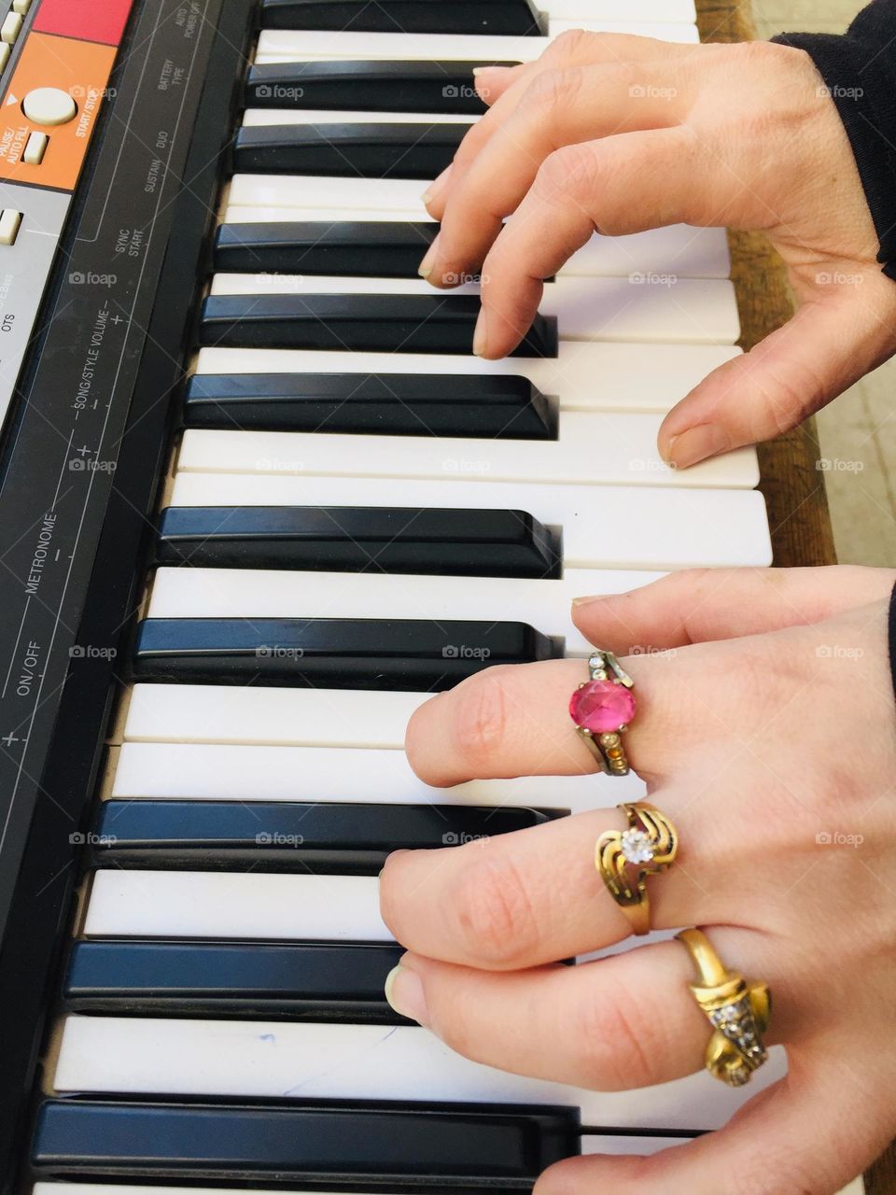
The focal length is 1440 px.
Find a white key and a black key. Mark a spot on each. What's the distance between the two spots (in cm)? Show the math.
White key: pixel (353, 1070), depth ~ 24.7 cm
Black key: pixel (288, 835), depth ~ 25.9 cm
Offset in the image plane ~ 4.0 cm
Depth offset = 25.9 - 24.7 = 1.2 cm
Straight-line distance = sqrt(offset in the image plane**2 + depth offset**2) = sqrt(4.0**2 + 1.2**2) = 4.2 cm
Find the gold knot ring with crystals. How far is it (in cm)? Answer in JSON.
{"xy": [729, 1012], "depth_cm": 21.9}
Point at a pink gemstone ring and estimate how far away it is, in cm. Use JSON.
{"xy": [605, 711], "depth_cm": 23.8}
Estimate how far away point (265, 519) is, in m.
0.290
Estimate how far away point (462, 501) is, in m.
0.296
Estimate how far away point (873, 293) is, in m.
0.306
